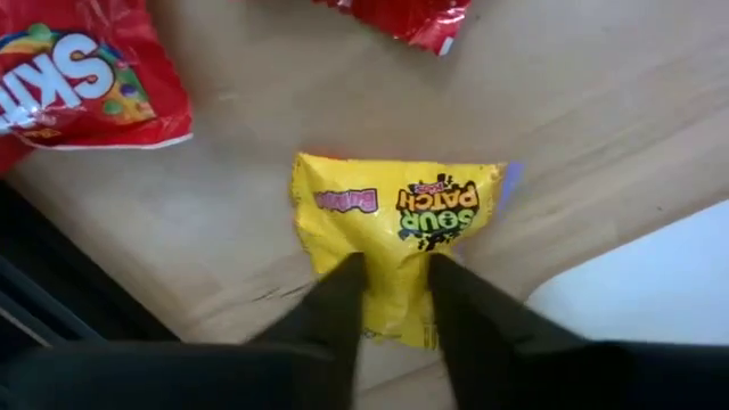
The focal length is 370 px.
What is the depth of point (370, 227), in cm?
10.3
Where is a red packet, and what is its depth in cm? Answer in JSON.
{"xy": [79, 74], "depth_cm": 9.1}
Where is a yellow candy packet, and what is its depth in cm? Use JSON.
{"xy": [398, 232], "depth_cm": 10.1}
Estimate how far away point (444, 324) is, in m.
0.09
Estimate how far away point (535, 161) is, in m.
0.12
